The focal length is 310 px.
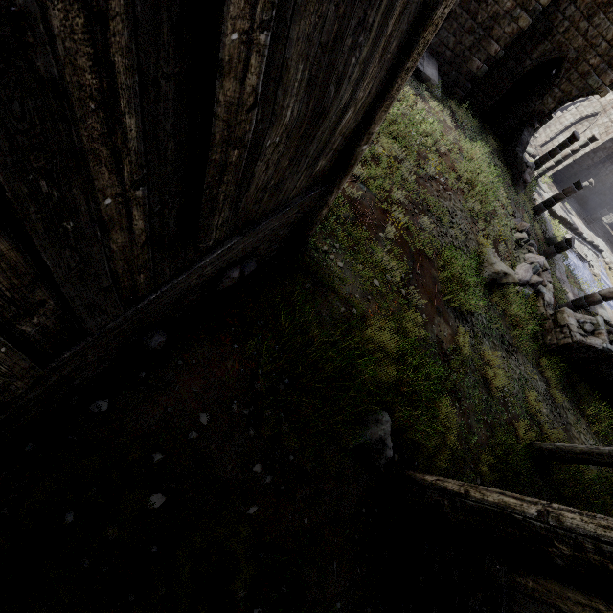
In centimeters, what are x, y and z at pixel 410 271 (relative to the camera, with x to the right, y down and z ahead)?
(211, -71, 623)

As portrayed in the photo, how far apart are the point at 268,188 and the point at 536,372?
12.0 m

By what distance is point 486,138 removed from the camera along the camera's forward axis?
17.0 metres

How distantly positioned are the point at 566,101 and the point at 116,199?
2290cm

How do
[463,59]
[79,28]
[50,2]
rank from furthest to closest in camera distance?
1. [463,59]
2. [79,28]
3. [50,2]

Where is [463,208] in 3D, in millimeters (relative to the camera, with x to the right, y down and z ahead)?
(4982, -3123, 9750)

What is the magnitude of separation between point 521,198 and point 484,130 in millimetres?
4511

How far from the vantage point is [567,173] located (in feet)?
82.2

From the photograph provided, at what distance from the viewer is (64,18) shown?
0.69 meters

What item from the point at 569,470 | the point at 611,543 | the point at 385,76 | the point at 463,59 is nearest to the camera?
the point at 385,76

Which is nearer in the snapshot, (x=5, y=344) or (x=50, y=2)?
(x=50, y=2)

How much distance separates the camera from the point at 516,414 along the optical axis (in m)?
8.45

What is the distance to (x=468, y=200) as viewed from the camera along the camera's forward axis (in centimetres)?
1006

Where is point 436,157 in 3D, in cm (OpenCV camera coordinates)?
(434, -498, 1024)

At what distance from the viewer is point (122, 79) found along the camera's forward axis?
88 cm

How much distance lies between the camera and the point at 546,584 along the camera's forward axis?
122 inches

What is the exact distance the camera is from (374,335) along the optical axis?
479 cm

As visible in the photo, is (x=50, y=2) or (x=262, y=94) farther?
(x=262, y=94)

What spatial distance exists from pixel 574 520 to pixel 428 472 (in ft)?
7.74

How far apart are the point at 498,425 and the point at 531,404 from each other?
250 cm

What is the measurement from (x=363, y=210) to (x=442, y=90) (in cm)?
1397

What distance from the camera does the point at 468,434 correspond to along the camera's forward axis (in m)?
6.64

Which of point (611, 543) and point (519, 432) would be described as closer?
point (611, 543)
